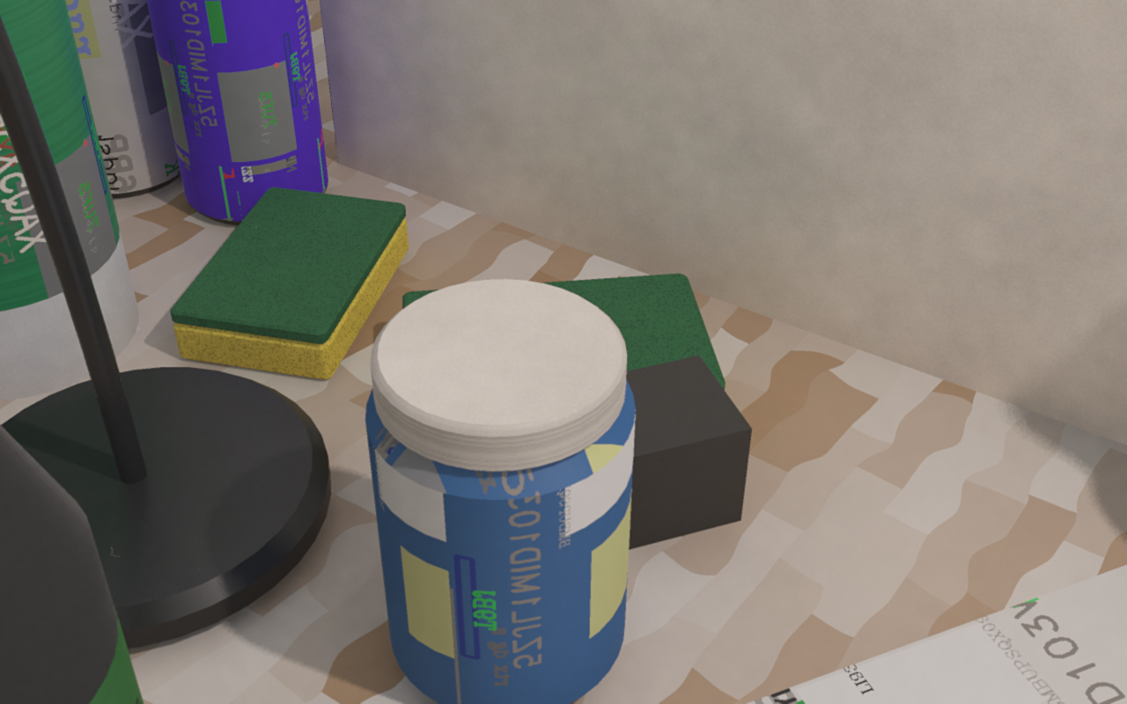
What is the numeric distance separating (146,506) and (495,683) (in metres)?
0.138

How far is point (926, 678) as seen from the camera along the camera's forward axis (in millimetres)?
393

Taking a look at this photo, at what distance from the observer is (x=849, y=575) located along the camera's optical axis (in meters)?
0.427

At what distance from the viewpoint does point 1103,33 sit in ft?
1.340

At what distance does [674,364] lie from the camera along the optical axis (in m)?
0.448

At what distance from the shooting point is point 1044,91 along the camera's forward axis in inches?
16.85

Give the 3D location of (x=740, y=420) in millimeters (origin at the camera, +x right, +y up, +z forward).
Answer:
(57, -22, 425)

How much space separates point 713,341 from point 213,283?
20.0cm

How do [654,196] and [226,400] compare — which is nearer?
[226,400]

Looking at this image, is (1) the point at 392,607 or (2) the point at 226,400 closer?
(1) the point at 392,607

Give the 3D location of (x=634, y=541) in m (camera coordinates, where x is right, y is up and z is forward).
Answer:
(0.023, -0.063, 0.434)

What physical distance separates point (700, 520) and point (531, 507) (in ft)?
0.418

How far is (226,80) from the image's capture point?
54.8 cm

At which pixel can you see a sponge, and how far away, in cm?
[292,283], 51.7 cm

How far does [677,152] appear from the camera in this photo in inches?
20.62

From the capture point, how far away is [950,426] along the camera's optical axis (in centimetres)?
48.6

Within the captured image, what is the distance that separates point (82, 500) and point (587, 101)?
0.249 meters
